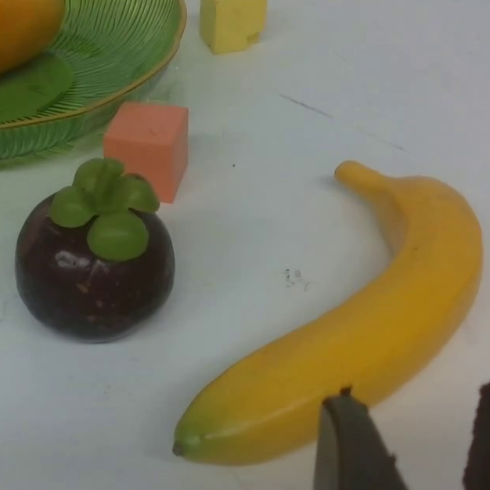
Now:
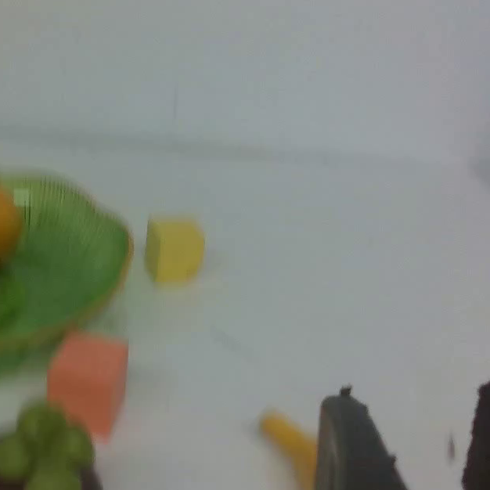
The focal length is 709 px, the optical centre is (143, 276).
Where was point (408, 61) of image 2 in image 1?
out of view
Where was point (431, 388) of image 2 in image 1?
out of view
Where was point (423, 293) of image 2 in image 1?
out of view
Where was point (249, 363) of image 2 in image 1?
[320, 120]
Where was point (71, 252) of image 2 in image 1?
[117, 25]
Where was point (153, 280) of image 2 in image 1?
[210, 48]
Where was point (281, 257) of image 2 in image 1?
[352, 11]
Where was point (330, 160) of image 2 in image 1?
out of view
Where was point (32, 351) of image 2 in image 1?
[85, 121]
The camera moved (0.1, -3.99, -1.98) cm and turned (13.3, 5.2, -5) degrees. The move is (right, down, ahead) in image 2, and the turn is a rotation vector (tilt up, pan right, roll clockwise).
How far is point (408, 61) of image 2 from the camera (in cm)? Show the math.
Same point in image 1: out of view, so can't triangulate
Depth by eye ≈ 76.3 cm
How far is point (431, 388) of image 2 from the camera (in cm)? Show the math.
Same point in image 1: out of view, so can't triangulate
Depth by eye ≈ 44.3 cm
